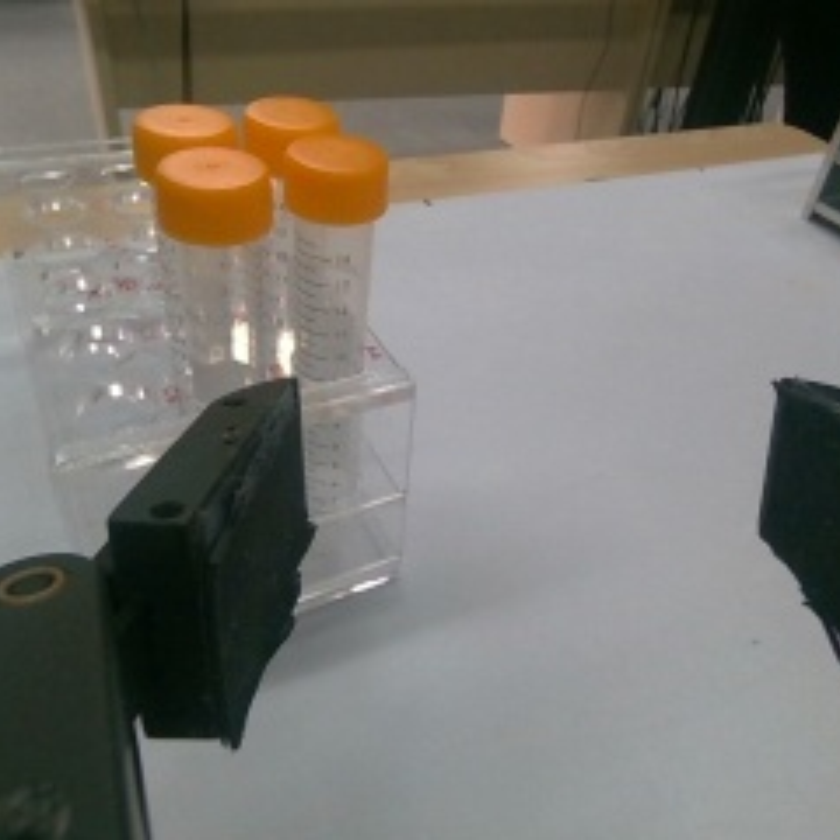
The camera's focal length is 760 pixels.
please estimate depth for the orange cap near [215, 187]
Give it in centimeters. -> Roughly 13 centimeters
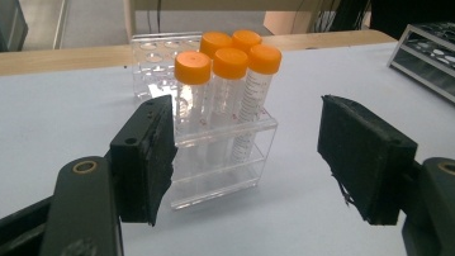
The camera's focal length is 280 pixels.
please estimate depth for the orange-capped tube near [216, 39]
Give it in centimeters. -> Roughly 18 centimeters
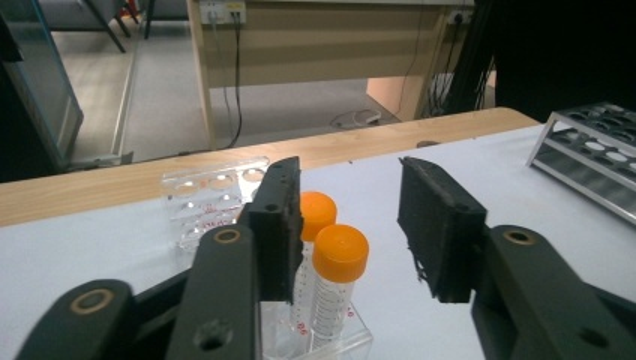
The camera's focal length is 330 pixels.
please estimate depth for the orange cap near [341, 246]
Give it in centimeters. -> Roughly 12 centimeters
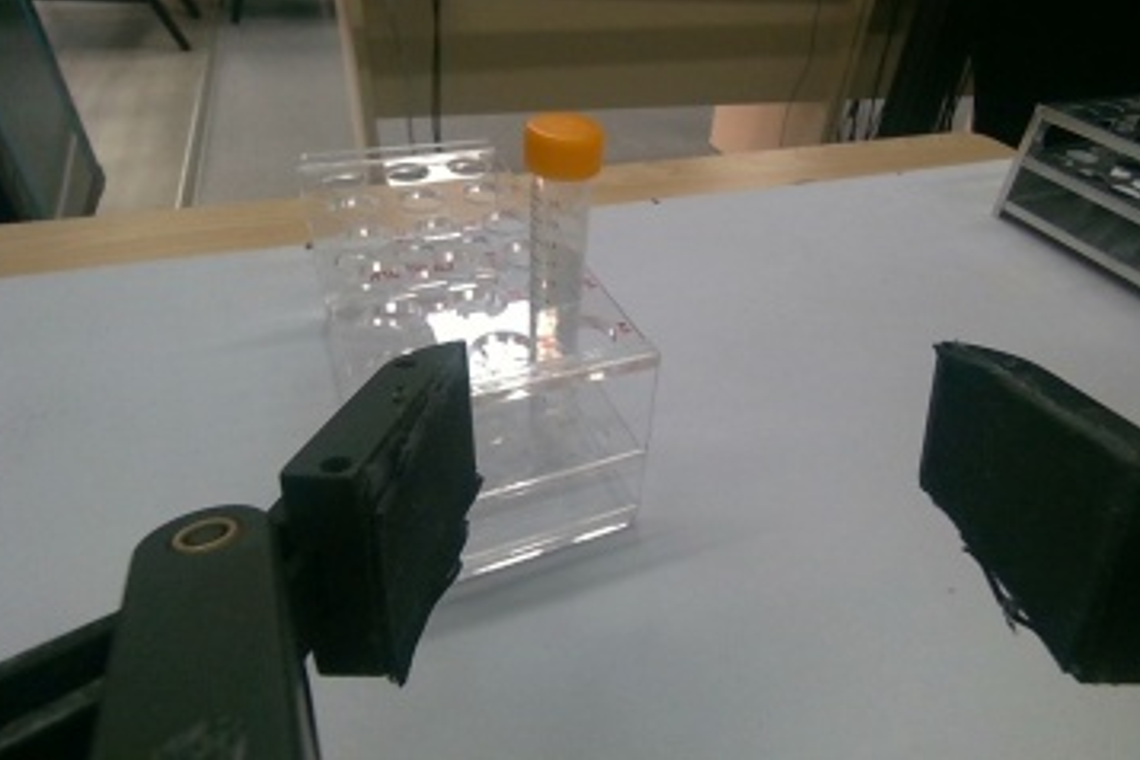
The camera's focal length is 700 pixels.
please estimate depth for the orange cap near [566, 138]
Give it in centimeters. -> Roughly 17 centimeters
